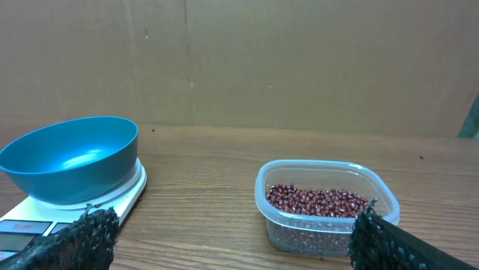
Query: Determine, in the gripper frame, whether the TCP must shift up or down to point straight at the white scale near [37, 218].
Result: Down.
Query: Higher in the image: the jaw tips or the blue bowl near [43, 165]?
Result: The blue bowl near [43, 165].
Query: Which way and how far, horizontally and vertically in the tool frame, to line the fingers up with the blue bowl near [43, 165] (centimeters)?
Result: 29.5 cm to the left and 12.4 cm down.
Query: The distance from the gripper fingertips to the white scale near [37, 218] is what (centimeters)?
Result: Approx. 34.6 cm.
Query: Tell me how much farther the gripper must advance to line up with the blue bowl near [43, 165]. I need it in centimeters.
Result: Approx. 23.8 cm.
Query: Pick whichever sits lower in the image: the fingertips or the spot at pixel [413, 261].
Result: The spot at pixel [413, 261].
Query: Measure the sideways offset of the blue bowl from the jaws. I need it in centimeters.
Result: 29.5 cm to the left.
